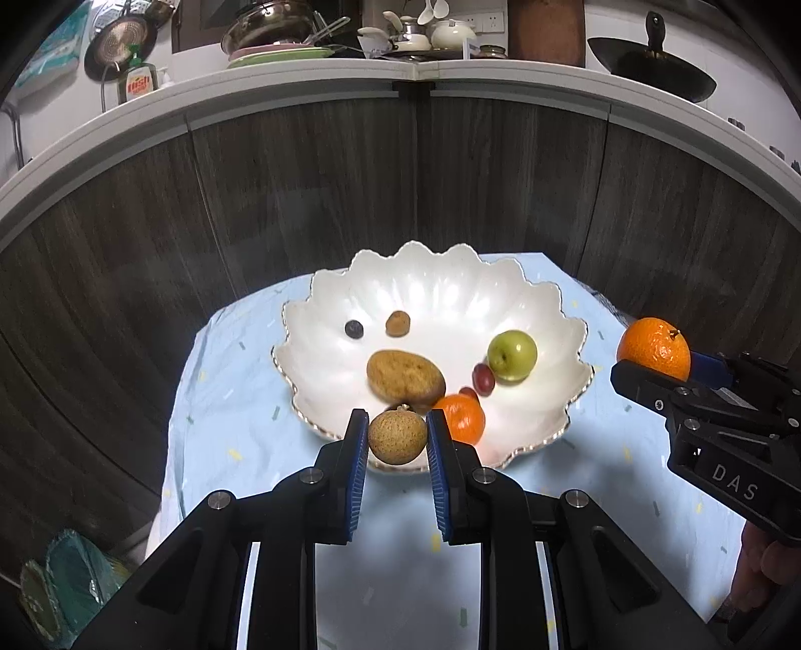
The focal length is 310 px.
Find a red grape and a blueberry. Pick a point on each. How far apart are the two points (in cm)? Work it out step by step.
Red grape: at (482, 373), depth ≈ 27.2 cm
Blueberry: at (354, 328), depth ≈ 32.8 cm
Offset in the image plane ≈ 13.1 cm
Depth offset = 32.8 - 27.2 = 5.6 cm
Straight-line distance = √(offset in the image plane² + depth offset²) = √(13.1² + 5.6²) = 14.2 cm
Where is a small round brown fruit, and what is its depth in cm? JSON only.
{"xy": [396, 434], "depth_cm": 10.2}
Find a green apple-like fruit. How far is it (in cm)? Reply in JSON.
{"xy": [513, 350], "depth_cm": 26.0}
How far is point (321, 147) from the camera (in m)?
0.426
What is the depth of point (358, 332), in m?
0.329
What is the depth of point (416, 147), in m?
0.565
